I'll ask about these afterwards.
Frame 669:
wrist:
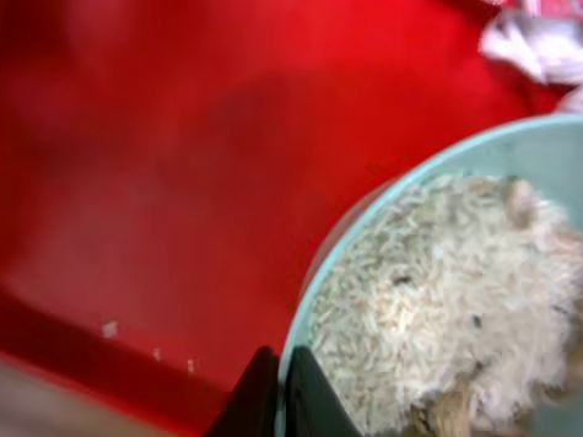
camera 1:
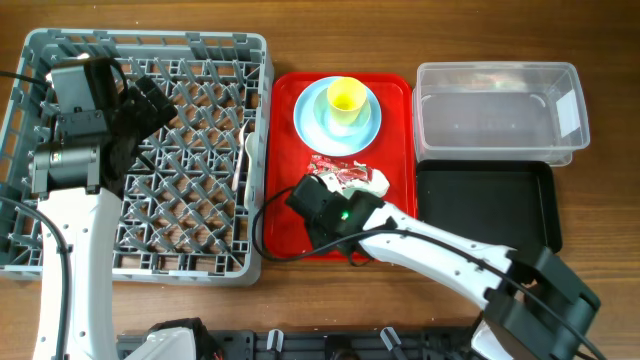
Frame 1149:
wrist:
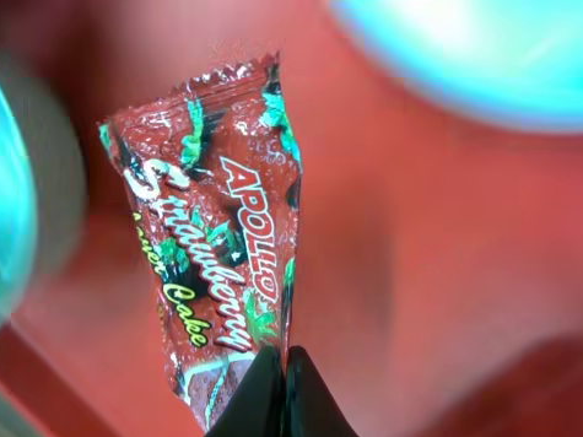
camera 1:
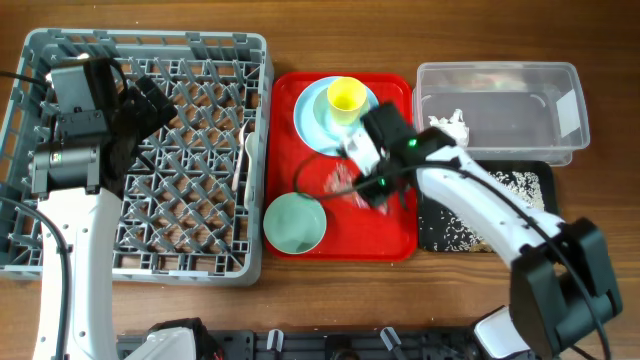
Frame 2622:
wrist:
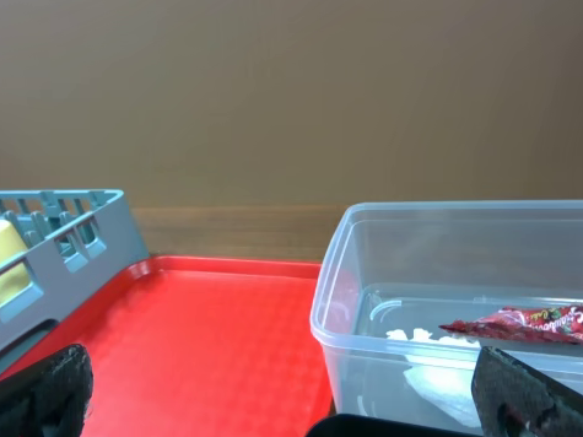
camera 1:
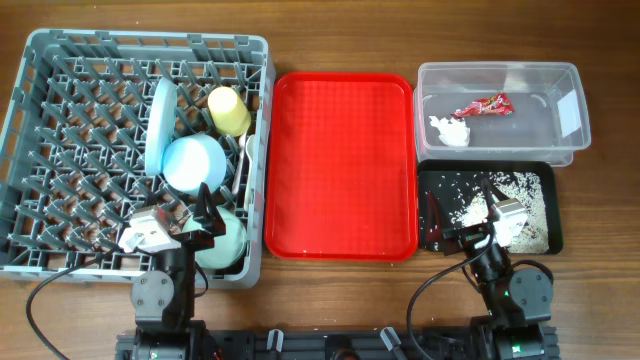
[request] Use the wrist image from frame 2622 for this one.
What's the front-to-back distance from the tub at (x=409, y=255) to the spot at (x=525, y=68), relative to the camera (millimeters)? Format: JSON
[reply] {"answer_mm": 112}
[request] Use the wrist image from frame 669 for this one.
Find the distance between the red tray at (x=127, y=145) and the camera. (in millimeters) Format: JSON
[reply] {"answer_mm": 128}
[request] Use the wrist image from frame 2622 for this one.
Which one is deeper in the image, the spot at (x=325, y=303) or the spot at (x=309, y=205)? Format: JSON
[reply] {"answer": "spot at (x=309, y=205)"}
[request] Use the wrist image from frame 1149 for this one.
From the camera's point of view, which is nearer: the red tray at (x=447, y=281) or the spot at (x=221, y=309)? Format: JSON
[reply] {"answer": "spot at (x=221, y=309)"}
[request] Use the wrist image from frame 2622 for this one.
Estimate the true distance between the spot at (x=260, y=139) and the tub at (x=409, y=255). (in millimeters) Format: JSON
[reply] {"answer_mm": 332}
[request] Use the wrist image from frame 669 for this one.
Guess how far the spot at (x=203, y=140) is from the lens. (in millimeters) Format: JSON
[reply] {"answer_mm": 127}
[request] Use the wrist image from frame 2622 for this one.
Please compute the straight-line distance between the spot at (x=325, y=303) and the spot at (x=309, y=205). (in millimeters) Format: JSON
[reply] {"answer_mm": 388}
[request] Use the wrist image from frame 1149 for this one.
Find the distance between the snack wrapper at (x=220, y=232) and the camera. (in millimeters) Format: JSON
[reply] {"answer_mm": 93}
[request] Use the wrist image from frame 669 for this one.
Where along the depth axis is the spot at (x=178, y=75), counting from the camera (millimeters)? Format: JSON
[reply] {"answer_mm": 123}
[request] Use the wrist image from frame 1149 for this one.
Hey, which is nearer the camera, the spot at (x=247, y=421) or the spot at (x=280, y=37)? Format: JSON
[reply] {"answer": "spot at (x=247, y=421)"}
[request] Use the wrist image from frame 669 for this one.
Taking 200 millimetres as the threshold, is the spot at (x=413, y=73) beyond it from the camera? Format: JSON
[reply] {"answer": false}
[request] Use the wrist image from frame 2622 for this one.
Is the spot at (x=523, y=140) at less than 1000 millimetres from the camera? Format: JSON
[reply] {"answer": true}
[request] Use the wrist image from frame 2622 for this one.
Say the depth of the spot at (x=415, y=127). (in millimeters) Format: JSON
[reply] {"answer_mm": 553}
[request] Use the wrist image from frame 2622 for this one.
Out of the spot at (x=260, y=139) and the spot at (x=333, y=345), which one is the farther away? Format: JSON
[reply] {"answer": "spot at (x=260, y=139)"}
